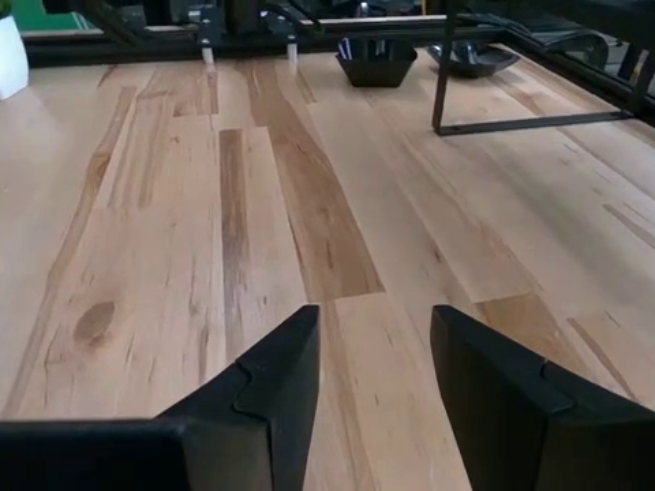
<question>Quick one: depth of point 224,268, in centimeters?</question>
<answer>26.6</answer>
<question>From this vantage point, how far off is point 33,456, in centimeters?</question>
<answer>3.7</answer>
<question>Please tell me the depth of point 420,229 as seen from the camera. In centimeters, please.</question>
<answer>29.4</answer>
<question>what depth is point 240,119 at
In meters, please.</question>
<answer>0.433</answer>
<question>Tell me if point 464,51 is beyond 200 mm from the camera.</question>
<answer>Yes</answer>
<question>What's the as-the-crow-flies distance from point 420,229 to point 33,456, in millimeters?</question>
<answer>273</answer>
